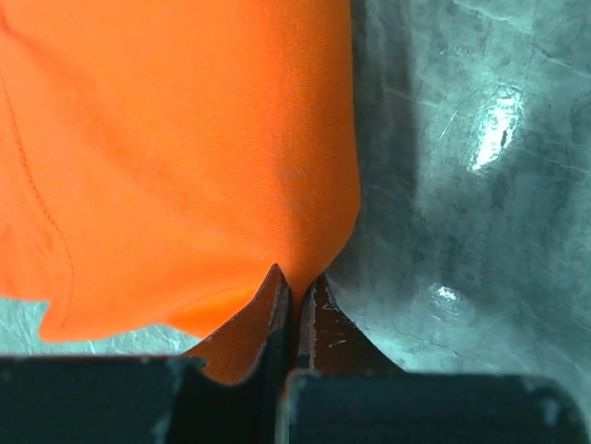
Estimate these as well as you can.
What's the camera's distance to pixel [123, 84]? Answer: 20.9 centimetres
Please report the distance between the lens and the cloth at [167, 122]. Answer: 19.9 centimetres
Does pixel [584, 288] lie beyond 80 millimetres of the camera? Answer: yes
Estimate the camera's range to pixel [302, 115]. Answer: 15.5 centimetres
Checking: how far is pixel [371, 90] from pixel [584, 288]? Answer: 8.7 centimetres
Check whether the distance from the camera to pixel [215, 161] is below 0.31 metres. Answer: yes
